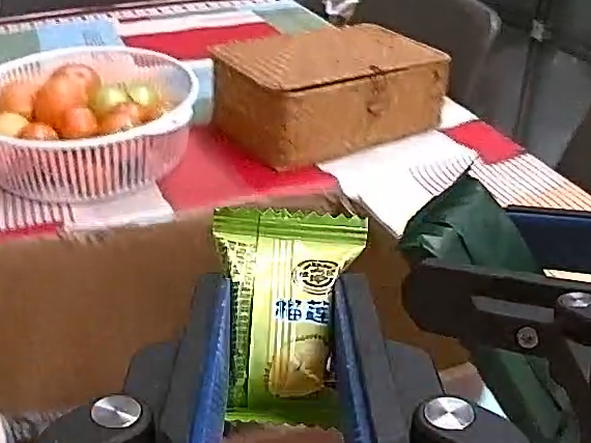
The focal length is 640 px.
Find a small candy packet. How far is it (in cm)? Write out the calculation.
Location: (285, 257)
Endpoints: (277, 422), (290, 210)
Span in pixels = √((290 - 277)² + (422 - 210)²) = 212 px
Physical span ≈ 4.1 cm
Depth = focal length · physical span / span in pixels = 640 · 4.1 / 212 = 12.4 cm
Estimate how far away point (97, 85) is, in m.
0.734
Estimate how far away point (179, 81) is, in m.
0.722
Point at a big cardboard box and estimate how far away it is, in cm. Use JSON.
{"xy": [26, 327], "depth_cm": 31.7}
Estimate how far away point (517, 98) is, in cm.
195.1
